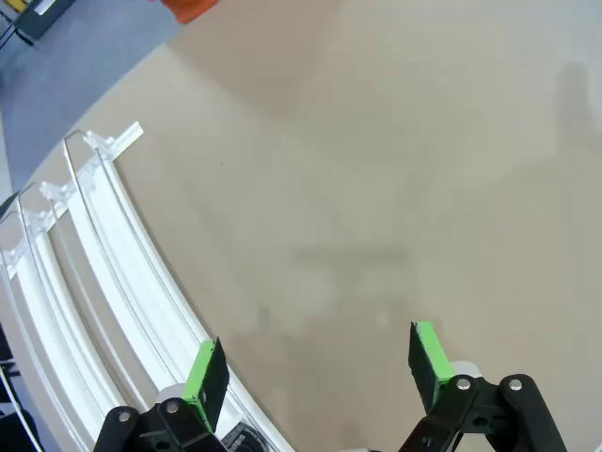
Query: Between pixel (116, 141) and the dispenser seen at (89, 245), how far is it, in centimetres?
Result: 10.2
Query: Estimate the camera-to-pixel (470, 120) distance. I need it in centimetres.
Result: 24.4
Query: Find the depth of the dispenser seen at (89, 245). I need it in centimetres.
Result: 27.6
